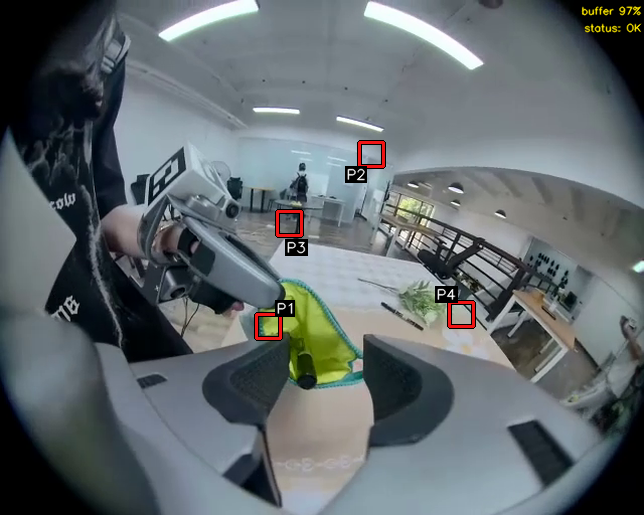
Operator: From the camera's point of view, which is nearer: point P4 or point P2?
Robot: point P4
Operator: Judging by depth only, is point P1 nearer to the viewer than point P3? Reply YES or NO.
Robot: YES
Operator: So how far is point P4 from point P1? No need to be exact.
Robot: 67 cm
